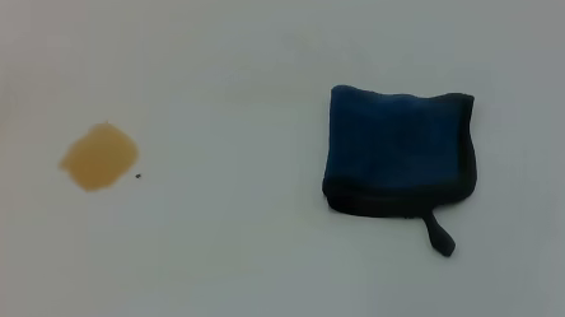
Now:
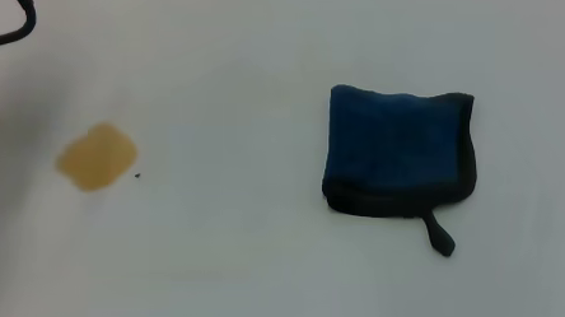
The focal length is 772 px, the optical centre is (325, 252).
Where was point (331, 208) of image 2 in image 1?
[331, 208]
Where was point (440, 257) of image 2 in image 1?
[441, 257]
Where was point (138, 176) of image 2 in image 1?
[138, 176]
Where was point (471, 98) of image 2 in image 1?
[471, 98]
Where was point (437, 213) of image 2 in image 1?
[437, 213]
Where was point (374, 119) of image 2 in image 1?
[375, 119]
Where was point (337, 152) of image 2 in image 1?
[338, 152]
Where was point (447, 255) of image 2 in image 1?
[447, 255]
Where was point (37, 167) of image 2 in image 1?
[38, 167]
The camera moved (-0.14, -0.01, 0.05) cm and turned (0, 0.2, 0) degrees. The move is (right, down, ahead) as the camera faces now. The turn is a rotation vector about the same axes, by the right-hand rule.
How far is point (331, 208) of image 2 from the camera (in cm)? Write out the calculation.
Same point in image 1: (331, 208)
Lens distortion: small
With the camera's turn undone = (331, 208) rotated by (0, -0.2, 0) degrees = (328, 208)
Disparity in x = 328 - 331 = -3 px, too small to triangulate
Estimated depth ≈ 56.8 cm
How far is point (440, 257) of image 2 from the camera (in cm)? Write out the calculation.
Same point in image 1: (441, 257)
Lens distortion: small
With the camera's turn undone = (441, 257) rotated by (0, -0.2, 0) degrees = (438, 257)
Disparity in x = 438 - 440 = -2 px, too small to triangulate
Estimated depth ≈ 53.8 cm
